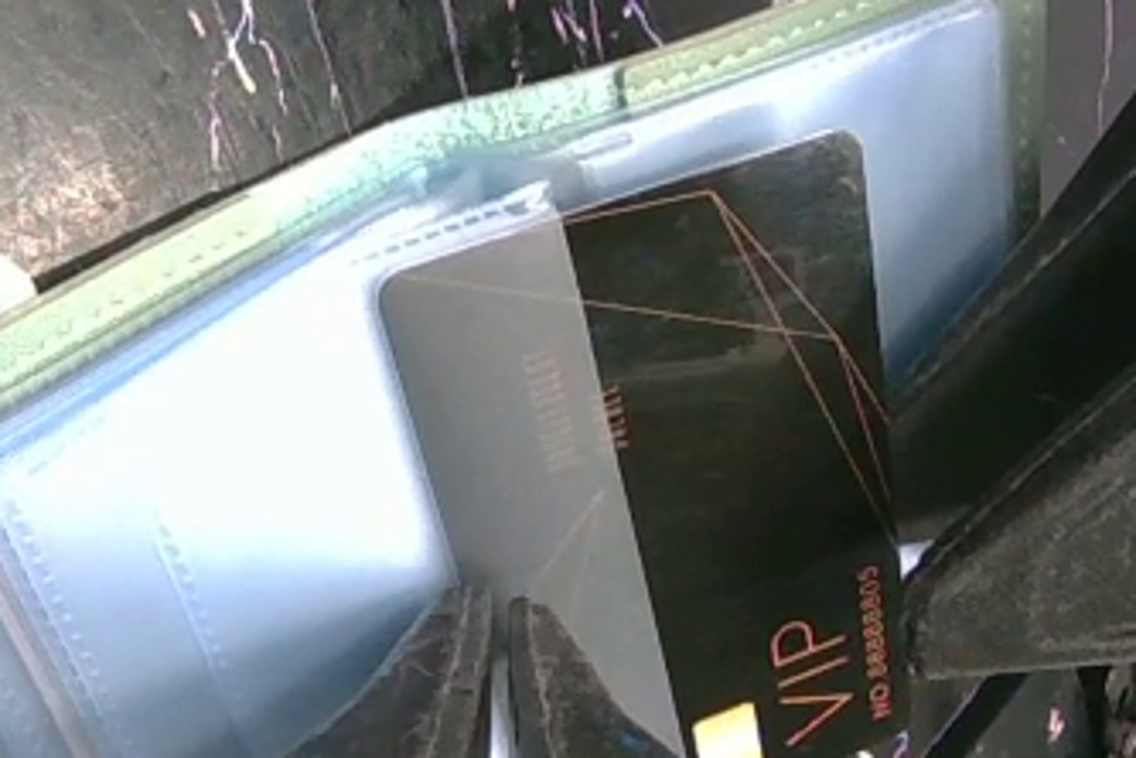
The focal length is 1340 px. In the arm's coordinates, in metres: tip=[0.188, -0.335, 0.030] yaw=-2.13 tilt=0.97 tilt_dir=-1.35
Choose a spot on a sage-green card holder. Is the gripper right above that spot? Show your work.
Sage-green card holder: pixel (76, 568)
Spot straight below the gripper: (493, 631)
Gap right in the picture ≈ -0.046 m
Gap up in the picture ≈ 0.017 m
Picture right, in the arm's axes = (cos(yaw), sin(yaw)) = (cos(-2.13), sin(-2.13)) = (-0.531, -0.848)
Picture up, in the arm's axes = (-sin(yaw), cos(yaw)) = (0.848, -0.531)
Move = gap right × picture right + gap up × picture up = -0.046 × (-0.531, -0.848) + 0.017 × (0.848, -0.531) = (0.039, 0.030) m
Target = tip + move = (0.188, -0.335) + (0.039, 0.030) = (0.227, -0.305) m
Length of the move = √(0.039² + 0.030²) = 0.049 m
Lined up (within 0.02 m)? 0.049 ≥ 0.02, so no
